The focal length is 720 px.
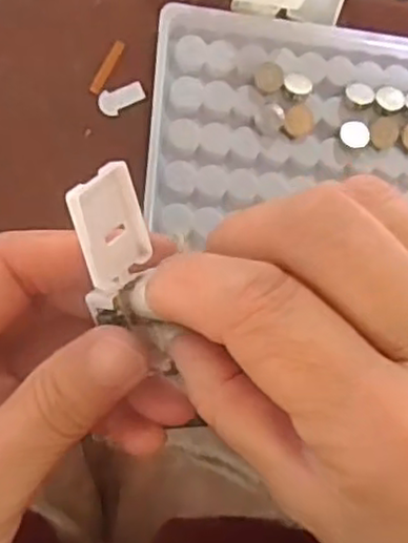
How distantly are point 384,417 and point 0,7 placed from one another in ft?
0.696

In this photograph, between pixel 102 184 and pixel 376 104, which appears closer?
pixel 102 184

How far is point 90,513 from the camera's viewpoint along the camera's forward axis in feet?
1.340

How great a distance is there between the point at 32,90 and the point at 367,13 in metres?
0.134

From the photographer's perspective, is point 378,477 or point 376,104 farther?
point 376,104

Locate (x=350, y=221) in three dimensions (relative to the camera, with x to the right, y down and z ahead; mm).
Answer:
(29, -10, 146)

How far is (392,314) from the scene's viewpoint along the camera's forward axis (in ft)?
0.468

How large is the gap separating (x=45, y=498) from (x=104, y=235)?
0.256 m

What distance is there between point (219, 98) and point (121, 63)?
0.127 ft

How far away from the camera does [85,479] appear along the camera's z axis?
40.5cm

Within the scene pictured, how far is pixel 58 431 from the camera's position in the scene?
178 mm

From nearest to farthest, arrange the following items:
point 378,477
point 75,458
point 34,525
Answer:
point 378,477 → point 34,525 → point 75,458

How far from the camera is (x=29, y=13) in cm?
26.9

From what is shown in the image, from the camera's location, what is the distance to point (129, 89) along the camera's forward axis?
27.4 centimetres

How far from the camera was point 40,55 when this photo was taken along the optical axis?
10.56 inches

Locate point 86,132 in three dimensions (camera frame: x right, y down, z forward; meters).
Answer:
(-0.044, -0.051, 0.270)

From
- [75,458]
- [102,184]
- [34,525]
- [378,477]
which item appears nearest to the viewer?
[378,477]

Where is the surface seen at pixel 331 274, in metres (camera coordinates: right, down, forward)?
(0.025, 0.001, 0.144)

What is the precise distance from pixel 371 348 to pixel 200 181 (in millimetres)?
140

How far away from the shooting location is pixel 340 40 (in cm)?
28.6

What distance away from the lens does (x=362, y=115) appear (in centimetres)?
28.1

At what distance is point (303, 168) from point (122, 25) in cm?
8.6

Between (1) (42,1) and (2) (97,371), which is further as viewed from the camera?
(1) (42,1)
